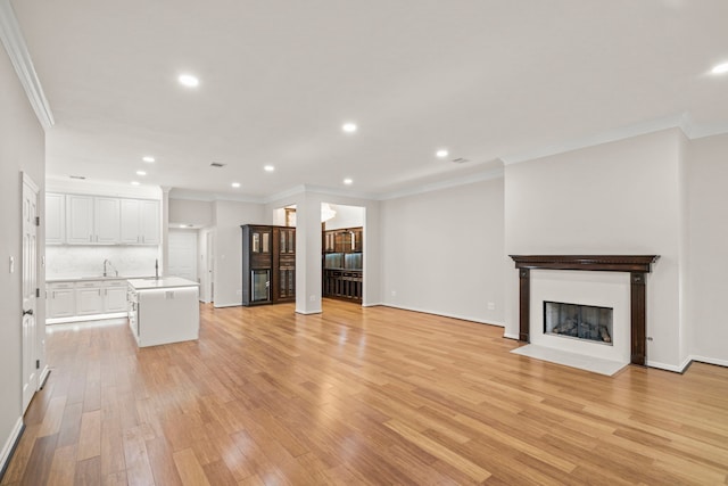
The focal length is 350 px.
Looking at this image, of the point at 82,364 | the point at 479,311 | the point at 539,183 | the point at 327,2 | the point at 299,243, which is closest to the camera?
the point at 327,2

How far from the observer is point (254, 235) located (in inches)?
350

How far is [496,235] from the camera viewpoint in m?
6.38

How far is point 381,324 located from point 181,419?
13.5 ft

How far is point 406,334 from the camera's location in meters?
5.78

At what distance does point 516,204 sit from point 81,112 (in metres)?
5.73

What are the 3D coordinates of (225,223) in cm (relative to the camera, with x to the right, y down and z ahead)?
(-356, -50, 890)

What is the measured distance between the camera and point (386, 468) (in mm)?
2197

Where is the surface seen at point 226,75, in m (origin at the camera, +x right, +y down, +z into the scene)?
(-1.18, -1.44, 2.98)

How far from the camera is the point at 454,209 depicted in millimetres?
7145

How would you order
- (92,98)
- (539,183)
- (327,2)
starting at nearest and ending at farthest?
(327,2) → (92,98) → (539,183)

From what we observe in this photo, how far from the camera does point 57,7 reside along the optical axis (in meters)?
2.13

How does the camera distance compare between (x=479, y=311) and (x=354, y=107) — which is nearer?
(x=354, y=107)

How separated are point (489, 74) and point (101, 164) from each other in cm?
622

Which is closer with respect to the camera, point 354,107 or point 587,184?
point 354,107

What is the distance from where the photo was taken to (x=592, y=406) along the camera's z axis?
120 inches

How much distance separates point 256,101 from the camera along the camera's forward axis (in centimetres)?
350

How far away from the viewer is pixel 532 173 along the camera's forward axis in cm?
519

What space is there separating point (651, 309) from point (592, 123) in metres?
2.30

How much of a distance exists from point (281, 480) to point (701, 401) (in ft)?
12.4

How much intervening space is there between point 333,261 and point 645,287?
298 inches

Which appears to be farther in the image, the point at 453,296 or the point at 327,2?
the point at 453,296

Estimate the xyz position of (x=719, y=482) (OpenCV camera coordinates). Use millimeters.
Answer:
(2142, 1439, 2084)
